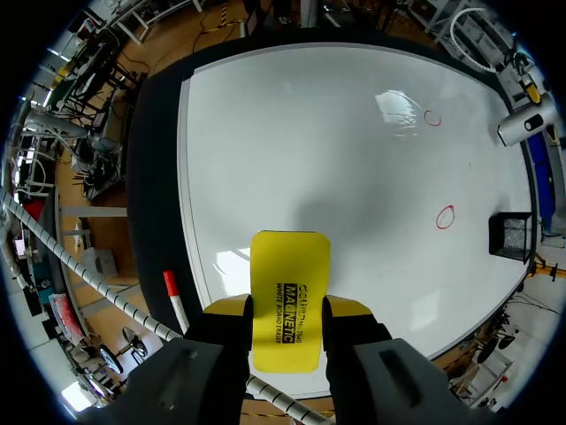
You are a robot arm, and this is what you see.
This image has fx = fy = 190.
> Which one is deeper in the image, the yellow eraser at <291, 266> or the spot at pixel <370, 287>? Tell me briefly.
The spot at pixel <370, 287>.
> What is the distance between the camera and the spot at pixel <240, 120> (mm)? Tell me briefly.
Maybe 211 mm.
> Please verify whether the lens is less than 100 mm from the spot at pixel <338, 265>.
no
